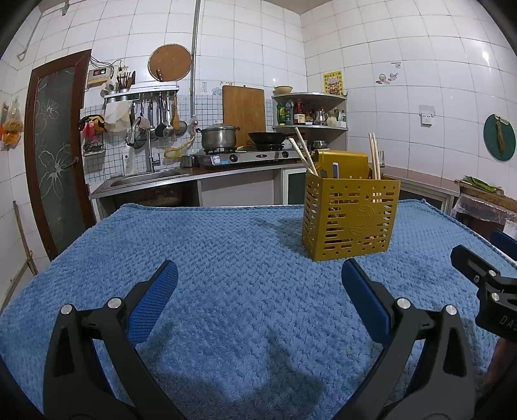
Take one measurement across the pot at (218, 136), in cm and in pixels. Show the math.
True size ~ 16.4 cm
Edge pixels: (217, 123), (219, 148)
Size in pixels = sqrt((219 - 217)**2 + (148 - 123)**2) = 25 px
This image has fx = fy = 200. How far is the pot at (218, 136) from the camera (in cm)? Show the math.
Distance = focal length * true size / size in pixels = 200 * 16.4 / 25 = 131.2 cm
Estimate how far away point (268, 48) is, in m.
1.626
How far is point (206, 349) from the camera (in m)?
0.153
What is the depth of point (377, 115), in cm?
144.2
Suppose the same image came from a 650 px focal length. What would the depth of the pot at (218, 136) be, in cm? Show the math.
Distance = focal length * true size / size in pixels = 650 * 16.4 / 25 = 426.4 cm
